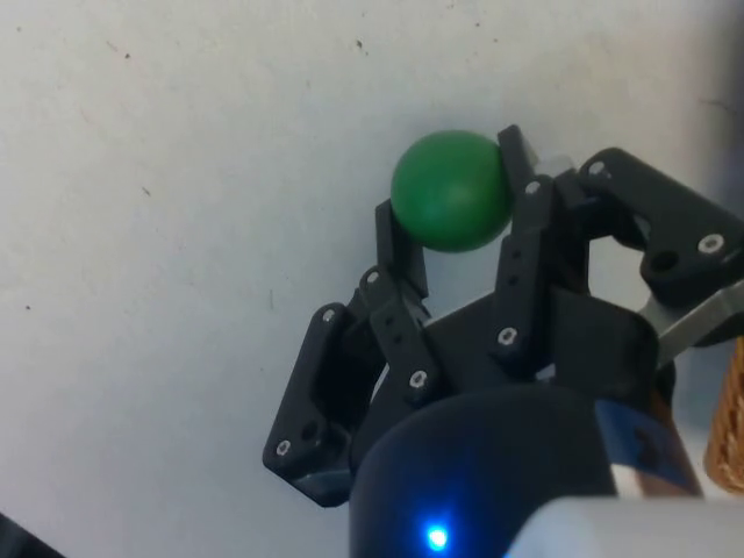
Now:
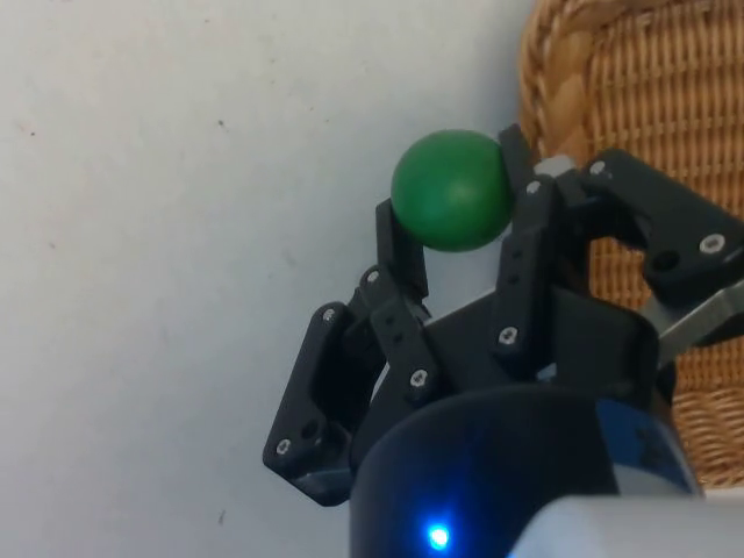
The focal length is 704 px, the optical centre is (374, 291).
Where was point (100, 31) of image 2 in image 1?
out of view
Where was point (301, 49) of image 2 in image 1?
out of view
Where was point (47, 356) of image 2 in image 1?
[133, 321]
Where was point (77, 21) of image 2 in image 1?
out of view
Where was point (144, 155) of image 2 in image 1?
[263, 84]
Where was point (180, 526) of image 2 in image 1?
[269, 506]
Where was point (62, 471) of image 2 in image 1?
[143, 445]
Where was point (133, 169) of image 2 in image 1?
[247, 101]
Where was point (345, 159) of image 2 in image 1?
[513, 91]
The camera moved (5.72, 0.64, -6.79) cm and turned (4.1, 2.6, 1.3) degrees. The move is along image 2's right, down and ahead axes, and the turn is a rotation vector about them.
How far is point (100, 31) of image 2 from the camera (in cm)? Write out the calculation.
Match in image 1: out of view, so can't triangulate
Depth by eye ≈ 33.6 cm
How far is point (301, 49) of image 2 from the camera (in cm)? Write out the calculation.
Match in image 1: out of view, so can't triangulate
Depth by eye ≈ 33.8 cm
